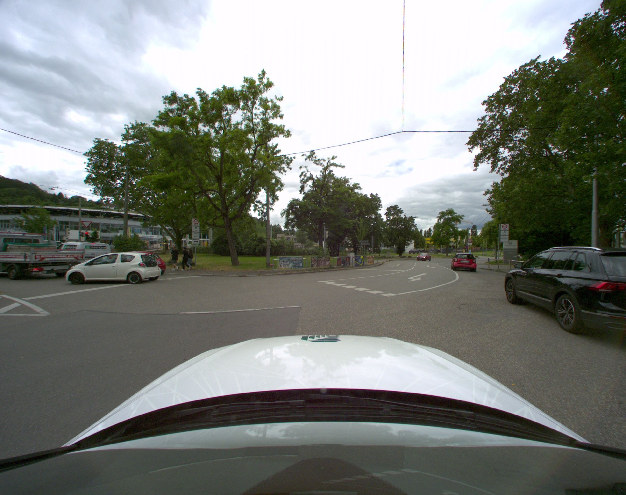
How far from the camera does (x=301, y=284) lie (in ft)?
33.8

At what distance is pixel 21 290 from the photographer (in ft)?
29.2

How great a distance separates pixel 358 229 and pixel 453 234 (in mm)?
39838

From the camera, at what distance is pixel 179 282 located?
11.2 metres

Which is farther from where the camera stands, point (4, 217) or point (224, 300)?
point (4, 217)

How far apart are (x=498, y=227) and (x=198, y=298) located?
27.5 m

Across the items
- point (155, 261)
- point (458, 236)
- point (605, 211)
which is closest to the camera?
point (155, 261)

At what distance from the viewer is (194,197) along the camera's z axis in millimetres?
21551

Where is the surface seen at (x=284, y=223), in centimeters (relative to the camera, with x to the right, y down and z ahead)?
(-350, -237, 2505)

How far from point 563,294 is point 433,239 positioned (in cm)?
6646

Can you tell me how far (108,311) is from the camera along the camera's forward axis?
5856 millimetres

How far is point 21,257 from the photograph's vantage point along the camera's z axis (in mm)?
11411

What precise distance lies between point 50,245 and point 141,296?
1105 cm

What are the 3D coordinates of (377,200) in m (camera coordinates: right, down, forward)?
(10.94, -8.16, 42.51)

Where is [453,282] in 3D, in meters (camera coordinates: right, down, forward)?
(6.27, 1.67, 10.79)

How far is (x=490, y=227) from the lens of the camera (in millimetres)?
32771

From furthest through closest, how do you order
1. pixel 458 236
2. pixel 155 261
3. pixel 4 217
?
pixel 4 217 > pixel 458 236 > pixel 155 261

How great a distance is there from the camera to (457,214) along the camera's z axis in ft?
205

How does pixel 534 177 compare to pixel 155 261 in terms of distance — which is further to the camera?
pixel 534 177

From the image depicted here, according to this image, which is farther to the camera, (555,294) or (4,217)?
(4,217)

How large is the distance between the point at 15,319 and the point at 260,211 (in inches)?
766

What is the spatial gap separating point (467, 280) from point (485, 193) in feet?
66.4

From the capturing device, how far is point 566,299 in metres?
4.41
